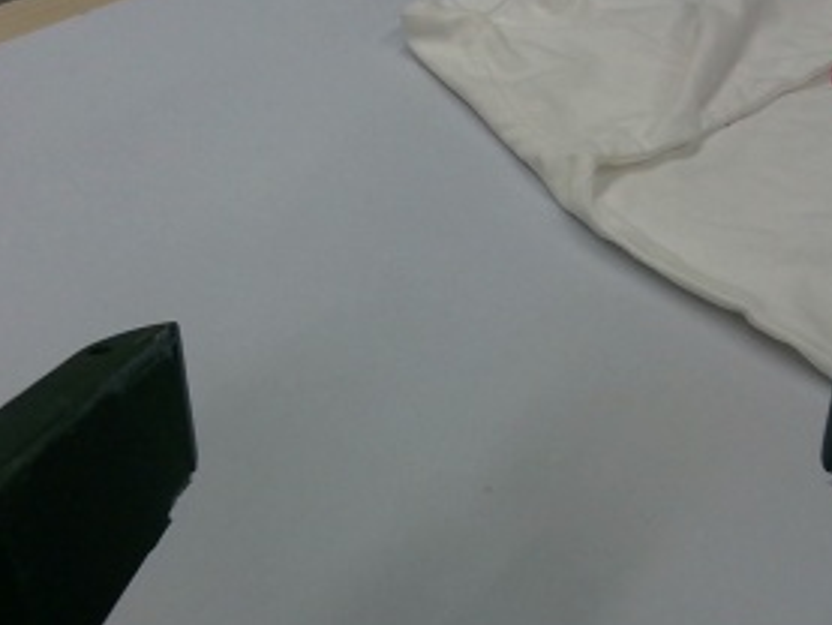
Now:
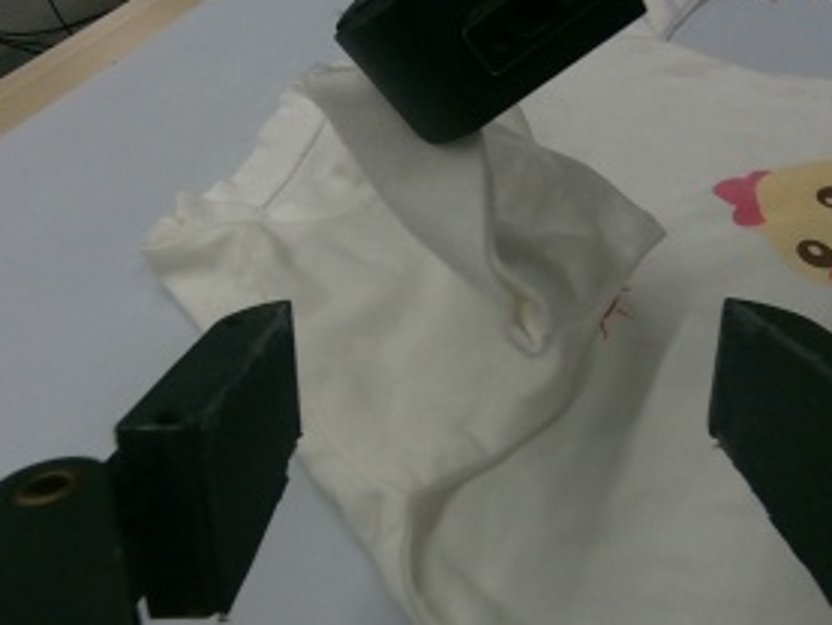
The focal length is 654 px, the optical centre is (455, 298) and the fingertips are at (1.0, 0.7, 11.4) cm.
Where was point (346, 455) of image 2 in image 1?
[547, 137]
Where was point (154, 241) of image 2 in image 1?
[409, 12]
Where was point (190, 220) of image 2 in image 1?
[433, 8]
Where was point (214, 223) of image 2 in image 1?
[452, 12]
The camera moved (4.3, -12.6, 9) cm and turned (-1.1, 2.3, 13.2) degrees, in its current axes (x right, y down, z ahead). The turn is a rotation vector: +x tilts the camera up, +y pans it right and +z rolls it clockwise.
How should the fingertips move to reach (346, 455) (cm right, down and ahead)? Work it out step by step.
In image 1: (547, 137)
Lens distortion: small
With the camera's turn undone = (547, 137) rotated by (1.1, -2.3, -13.2) degrees = (480, 111)
Parallax in y = 111 - 455 = -344 px
Pixels from centre = 111 - 298 = -187 px
Depth = (focal length * move down - pixels from centre * move ahead) / parallax = (654 * (-12.6) - (-187) * 9) / (-344) = (-8240.4 - (-1683)) / (-344) = -6557.4 / (-344) = 19.1 cm
Right of the camera = (x - centre x) * depth / focal length = (346 - 455) * 19.1 / 654 = -3.2 cm
Down from the camera = (y - centre y) * depth / focal length = (455 - 298) * 19.1 / 654 = 4.6 cm
From the fingertips = (right, down, depth) - fingertips = (-3.2, 4.6, 19.1) - (1.0, 0.7, 11.4) = (-4.2, 3.9, 7.7) cm
Would the fingertips close on that exact spot? no
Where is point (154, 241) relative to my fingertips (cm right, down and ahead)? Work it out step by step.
In image 1: (409, 12)
Lens distortion: small
With the camera's turn undone = (409, 12) rotated by (1.1, -2.3, -13.2) degrees = (316, 17)
Parallax in y = 17 - 241 = -224 px
Pixels from centre = 17 - 298 = -281 px
Depth = (focal length * move down - pixels from centre * move ahead) / parallax = (654 * (-12.6) - (-281) * 9) / (-224) = (-8240.4 - (-2529)) / (-224) = -5711.4 / (-224) = 25.5 cm
Right of the camera = (x - centre x) * depth / focal length = (154 - 455) * 25.5 / 654 = -11.7 cm
Down from the camera = (y - centre y) * depth / focal length = (241 - 298) * 25.5 / 654 = -2.2 cm
From the fingertips = (right, down, depth) - fingertips = (-11.7, -2.2, 25.5) - (1.0, 0.7, 11.4) = (-12.7, -2.9, 14.1) cm
Would the fingertips close on that exact spot? no
